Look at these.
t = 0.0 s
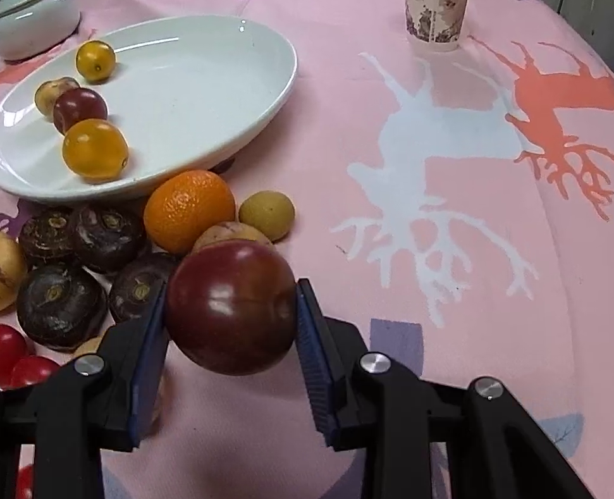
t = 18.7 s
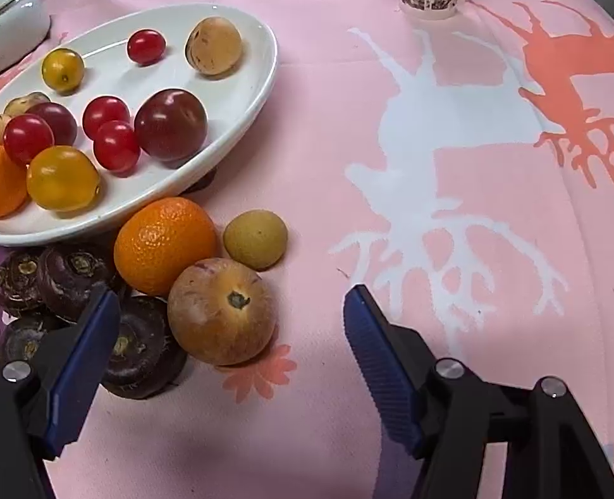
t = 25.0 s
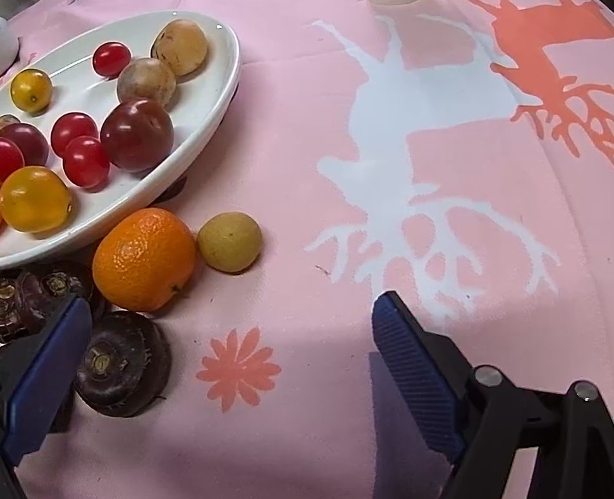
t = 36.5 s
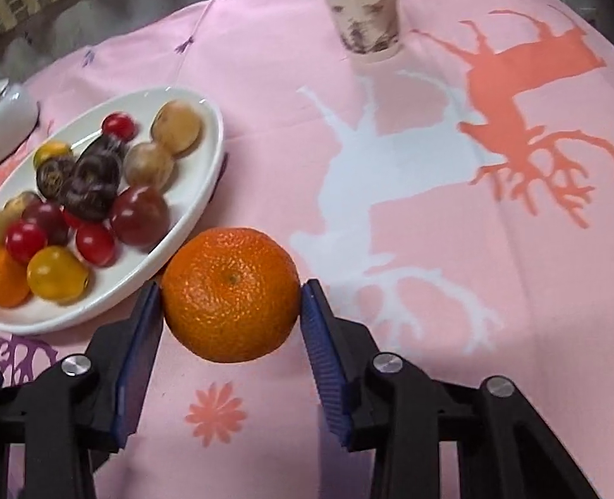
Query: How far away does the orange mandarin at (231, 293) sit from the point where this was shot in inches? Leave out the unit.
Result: 4.4
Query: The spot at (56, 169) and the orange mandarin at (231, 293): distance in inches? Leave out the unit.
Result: 10.6
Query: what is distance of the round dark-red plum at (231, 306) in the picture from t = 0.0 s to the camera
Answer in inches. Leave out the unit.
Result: 3.9
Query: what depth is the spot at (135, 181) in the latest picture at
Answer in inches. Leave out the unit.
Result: 10.0
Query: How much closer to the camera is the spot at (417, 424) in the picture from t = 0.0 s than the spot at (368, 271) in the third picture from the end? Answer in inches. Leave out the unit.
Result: 4.0
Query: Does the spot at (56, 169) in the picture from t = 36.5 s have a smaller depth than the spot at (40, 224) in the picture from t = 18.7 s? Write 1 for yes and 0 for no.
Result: 0
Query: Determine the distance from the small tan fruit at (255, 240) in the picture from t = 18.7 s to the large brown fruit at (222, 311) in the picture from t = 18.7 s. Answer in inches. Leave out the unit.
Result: 1.5
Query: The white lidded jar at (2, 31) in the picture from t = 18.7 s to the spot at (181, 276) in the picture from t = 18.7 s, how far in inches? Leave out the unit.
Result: 17.2
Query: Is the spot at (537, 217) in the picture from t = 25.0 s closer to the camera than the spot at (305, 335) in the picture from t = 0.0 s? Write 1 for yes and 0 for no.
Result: 0
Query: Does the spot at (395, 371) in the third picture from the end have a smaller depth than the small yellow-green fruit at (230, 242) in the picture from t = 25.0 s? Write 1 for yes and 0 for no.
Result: 1
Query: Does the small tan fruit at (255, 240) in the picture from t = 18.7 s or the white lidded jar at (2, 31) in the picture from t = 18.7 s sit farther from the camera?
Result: white lidded jar
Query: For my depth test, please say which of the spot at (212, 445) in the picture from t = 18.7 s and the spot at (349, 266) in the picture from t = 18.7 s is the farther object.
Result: spot at (349, 266) in the picture from t = 18.7 s
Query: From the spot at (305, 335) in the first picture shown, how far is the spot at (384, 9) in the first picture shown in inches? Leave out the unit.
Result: 15.9
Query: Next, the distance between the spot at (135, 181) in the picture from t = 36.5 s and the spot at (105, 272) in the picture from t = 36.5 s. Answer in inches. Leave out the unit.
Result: 2.7
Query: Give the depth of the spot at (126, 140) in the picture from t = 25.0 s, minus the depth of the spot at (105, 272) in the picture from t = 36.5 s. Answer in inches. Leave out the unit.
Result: -2.5
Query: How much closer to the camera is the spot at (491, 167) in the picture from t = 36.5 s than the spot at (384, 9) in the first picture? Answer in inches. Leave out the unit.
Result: 6.4
